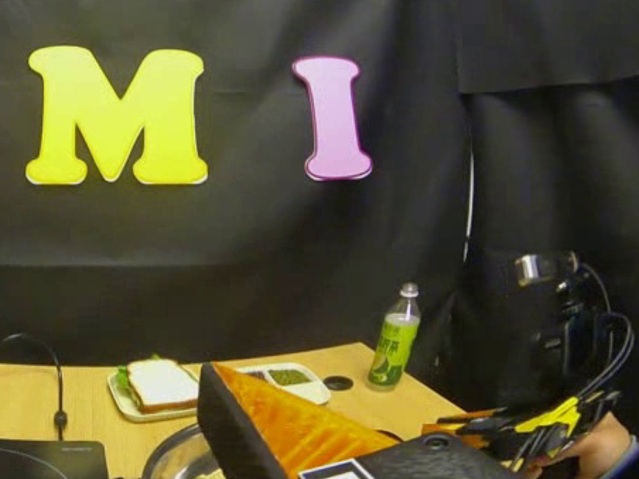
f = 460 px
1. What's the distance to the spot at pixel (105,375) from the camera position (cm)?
That's 70 cm.
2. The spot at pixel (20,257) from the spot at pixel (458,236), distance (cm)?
Approximately 108 cm.
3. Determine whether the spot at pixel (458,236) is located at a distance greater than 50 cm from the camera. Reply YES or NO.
YES.
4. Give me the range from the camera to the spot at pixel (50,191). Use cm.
The camera is 70 cm from the spot at pixel (50,191).
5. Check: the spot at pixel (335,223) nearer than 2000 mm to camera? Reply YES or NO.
YES.
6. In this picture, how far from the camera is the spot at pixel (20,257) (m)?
I'd say 0.69 m.
